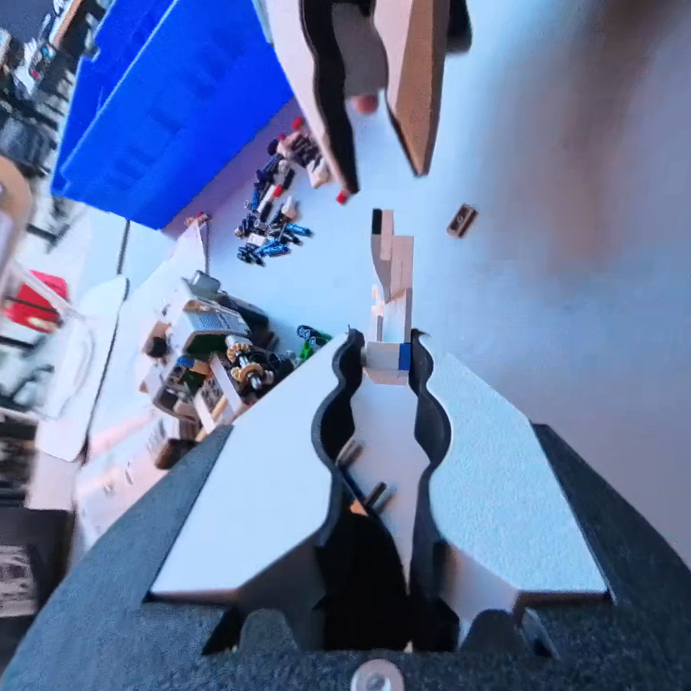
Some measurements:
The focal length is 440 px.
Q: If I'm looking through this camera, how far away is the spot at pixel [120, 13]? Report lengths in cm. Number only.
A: 53.3
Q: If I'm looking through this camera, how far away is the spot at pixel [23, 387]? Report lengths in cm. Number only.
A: 370.3
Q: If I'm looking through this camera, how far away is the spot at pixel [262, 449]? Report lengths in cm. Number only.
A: 9.0
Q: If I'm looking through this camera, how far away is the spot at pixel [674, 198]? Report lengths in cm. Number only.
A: 16.2
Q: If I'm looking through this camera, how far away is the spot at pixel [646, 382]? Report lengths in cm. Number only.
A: 14.6
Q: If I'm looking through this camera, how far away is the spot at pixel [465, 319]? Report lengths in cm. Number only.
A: 20.9
